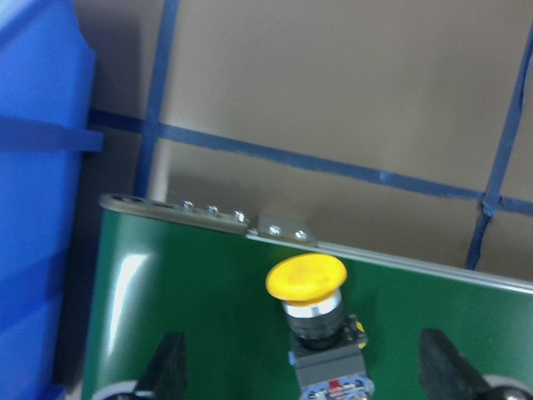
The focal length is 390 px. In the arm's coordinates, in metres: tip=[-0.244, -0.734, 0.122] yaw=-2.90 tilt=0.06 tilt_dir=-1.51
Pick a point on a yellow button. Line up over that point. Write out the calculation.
Yellow button: pixel (306, 278)
Spot straight below the gripper: (292, 307)
Error right in the image ≈ 0.007 m
Error up in the image ≈ 0.015 m
Image right, in the arm's axes = (cos(yaw), sin(yaw)) = (cos(-2.90), sin(-2.90)) = (-0.971, -0.239)
Image up, in the arm's axes = (-sin(yaw), cos(yaw)) = (0.239, -0.971)
Move = error right × image right + error up × image up = 0.007 × (-0.971, -0.239) + 0.015 × (0.239, -0.971) = (-0.003, -0.016) m
Goal = tip + move = (-0.244, -0.734) + (-0.003, -0.016) = (-0.247, -0.750) m
Length of the move = √((-0.003)² + (-0.016)²) = 0.016 m
Lined up before moving (within 0.02 m)? 0.016 < 0.02, so yes
